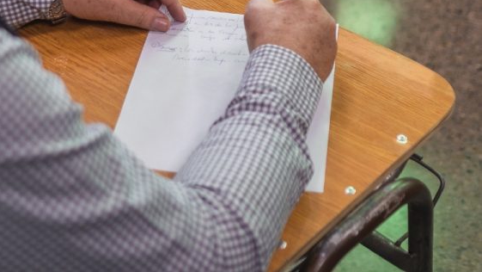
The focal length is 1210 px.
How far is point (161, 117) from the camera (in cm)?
138.7
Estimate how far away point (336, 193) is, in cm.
130.5
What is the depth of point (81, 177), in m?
1.120
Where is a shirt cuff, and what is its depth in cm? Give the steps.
Pixel: (280, 83)
Edge pixels: (244, 71), (320, 97)
Span in pixels = √((320 − 244)² + (97 − 71)²) = 80 px
Physical span ≈ 8.8 cm
Distance from the camera = focal length × physical span ÷ span in pixels = 1210 × 8.8 ÷ 80 = 133.1 cm
